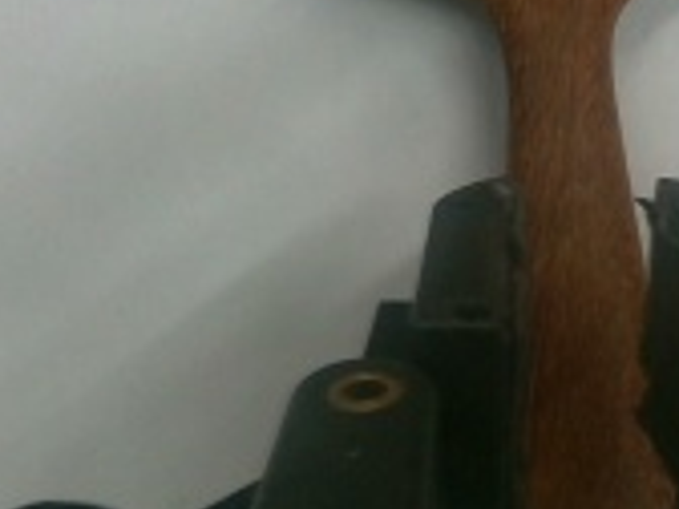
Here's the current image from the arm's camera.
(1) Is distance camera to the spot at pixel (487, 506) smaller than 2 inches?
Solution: No.
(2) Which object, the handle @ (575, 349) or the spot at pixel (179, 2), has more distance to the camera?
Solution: spot at pixel (179, 2)
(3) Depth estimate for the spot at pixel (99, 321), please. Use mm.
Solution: 161
